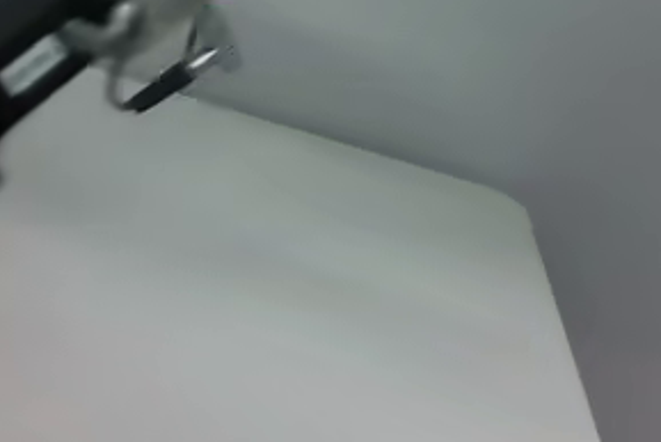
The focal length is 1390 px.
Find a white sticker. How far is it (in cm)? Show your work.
Position in the image: (28, 69)
Edges: (4, 89), (60, 41)
Size in the image = sqrt((60 - 4)^2 + (89 - 41)^2) = 74 px
True size ≈ 2.2 cm
Distance from the camera = focal length * true size / size in the image = 1390 * 2.2 / 74 = 41.3 cm
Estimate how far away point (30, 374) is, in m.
0.515
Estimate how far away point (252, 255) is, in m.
0.655
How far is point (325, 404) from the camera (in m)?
0.554
